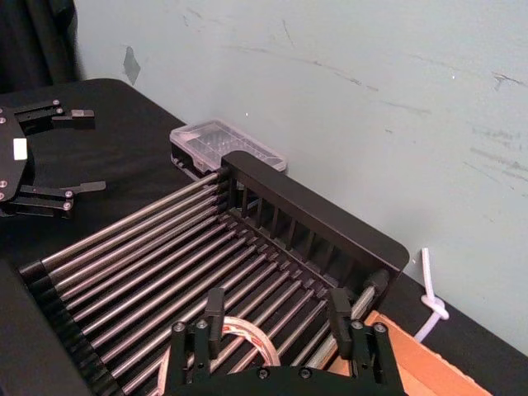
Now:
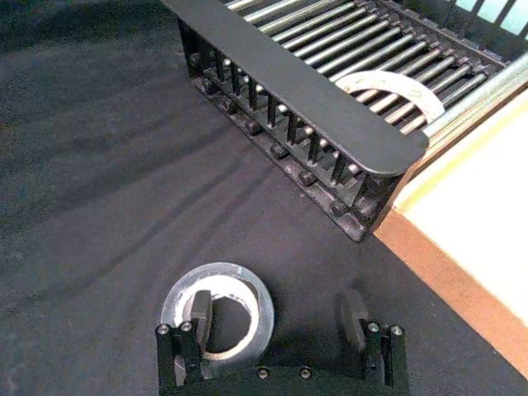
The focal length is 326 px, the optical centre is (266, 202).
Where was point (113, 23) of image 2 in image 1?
out of view
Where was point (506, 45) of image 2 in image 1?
[339, 274]
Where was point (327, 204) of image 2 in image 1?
out of view
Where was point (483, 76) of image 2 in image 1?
[325, 302]
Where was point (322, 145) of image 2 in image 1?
out of view
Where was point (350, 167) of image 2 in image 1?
out of view
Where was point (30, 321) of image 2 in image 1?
out of view
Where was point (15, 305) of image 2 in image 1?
out of view
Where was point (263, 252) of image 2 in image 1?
out of view
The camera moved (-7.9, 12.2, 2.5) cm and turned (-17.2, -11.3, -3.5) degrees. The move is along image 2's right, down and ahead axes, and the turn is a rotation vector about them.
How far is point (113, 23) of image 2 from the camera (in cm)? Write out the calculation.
Same point in image 1: out of view, so can't triangulate
Depth ≈ 36.5 cm
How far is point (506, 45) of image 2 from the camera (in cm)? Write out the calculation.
Same point in image 1: (339, 274)
Lens distortion: small
Corrected for the turn = (339, 274) rotated by (17.2, 11.3, 3.5) degrees = (407, 183)
Parallax in y = 183 - 45 = 138 px
Pixels from centre = 183 - 202 = -19 px
Depth = (focal length × move down - pixels from centre × move ahead) / parallax = (326 × 12.2 - (-19) × 2.5) / 138 = (3977.2 - (-47.5)) / 138 = 4024.7 / 138 = 29.2 cm
